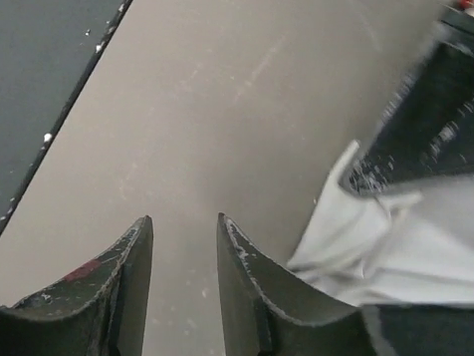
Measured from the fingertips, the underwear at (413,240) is 124 mm away.
